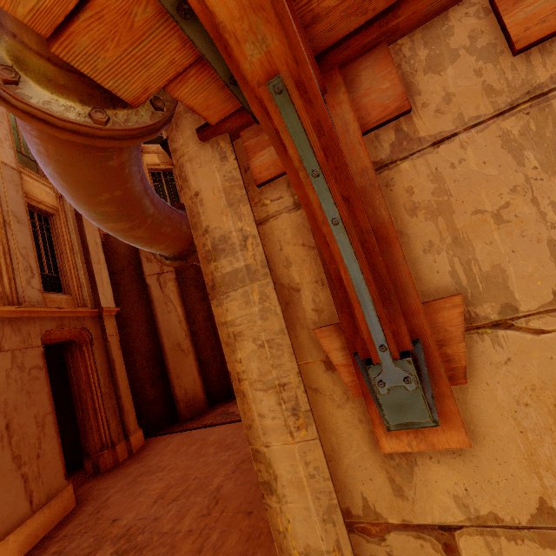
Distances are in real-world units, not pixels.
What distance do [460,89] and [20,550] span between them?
863cm

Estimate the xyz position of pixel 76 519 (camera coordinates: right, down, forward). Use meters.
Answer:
(-4.10, 4.94, 5.67)

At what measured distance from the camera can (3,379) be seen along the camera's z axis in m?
5.57

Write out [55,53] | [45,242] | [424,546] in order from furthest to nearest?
[45,242], [424,546], [55,53]

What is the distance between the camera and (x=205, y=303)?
12188 millimetres

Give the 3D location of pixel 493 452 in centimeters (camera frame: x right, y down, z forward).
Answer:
(76, 62, 98)

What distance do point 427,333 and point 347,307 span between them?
0.97ft

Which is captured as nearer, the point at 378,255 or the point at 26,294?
the point at 378,255

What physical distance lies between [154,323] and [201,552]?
854cm

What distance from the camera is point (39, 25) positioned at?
726 millimetres

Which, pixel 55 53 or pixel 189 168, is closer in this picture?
pixel 55 53

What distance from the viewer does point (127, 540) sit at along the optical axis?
4555mm

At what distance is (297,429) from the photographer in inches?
46.3

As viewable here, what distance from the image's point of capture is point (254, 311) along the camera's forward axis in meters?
1.25

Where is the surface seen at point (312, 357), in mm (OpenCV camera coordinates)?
(154, 357, 1250)

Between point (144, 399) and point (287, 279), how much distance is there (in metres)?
11.4

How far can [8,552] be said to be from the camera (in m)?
4.78

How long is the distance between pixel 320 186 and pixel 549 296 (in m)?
0.84

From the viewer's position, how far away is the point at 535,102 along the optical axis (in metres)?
0.93

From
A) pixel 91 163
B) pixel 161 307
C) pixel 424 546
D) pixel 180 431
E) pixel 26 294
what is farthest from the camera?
pixel 161 307

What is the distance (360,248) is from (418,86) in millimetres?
700

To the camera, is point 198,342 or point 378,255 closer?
point 378,255

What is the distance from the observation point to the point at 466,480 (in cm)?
102
